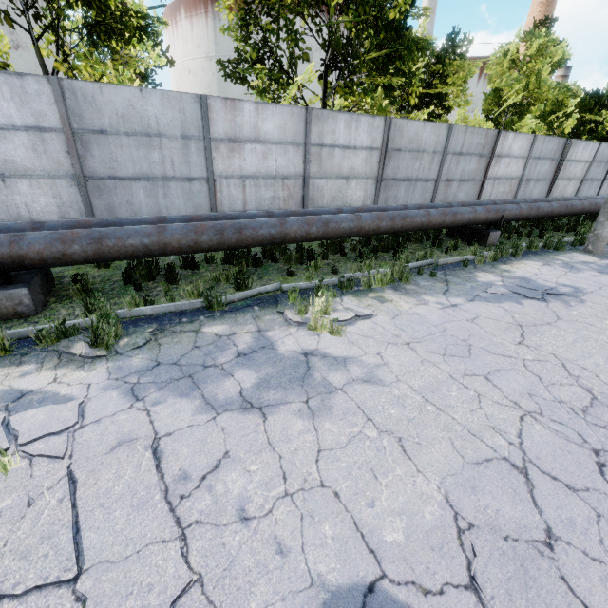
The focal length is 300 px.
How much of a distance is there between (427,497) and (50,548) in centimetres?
284

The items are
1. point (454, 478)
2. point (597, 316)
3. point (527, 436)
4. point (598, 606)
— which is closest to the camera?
point (598, 606)

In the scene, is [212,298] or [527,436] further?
[212,298]

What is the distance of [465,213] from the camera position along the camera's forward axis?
905cm

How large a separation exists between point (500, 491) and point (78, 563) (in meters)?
3.30

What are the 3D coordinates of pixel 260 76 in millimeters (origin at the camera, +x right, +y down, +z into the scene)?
(-1524, -8022, 10719)

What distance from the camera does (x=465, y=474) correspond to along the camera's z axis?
2777 millimetres

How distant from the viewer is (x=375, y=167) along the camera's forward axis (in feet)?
34.2

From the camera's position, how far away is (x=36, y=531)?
7.23ft

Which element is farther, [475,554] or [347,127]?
[347,127]

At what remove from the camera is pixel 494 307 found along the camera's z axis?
19.7ft

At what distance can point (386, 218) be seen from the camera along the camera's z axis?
7707 millimetres

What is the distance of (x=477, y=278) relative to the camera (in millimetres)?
7414

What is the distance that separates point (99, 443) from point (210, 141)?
733 cm

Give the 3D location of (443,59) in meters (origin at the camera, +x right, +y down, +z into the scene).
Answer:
(5.71, -10.04, 12.48)

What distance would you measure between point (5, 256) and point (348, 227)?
20.4 ft

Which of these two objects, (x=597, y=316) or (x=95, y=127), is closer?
(x=597, y=316)

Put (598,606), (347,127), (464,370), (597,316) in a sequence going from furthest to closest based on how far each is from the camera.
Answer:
(347,127)
(597,316)
(464,370)
(598,606)

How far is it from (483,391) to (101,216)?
861 cm

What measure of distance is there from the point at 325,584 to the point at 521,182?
17.8 metres

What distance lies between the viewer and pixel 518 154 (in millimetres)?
13633

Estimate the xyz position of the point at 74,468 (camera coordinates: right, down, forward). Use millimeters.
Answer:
(-1994, 1433, 2643)

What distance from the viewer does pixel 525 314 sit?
5.75m
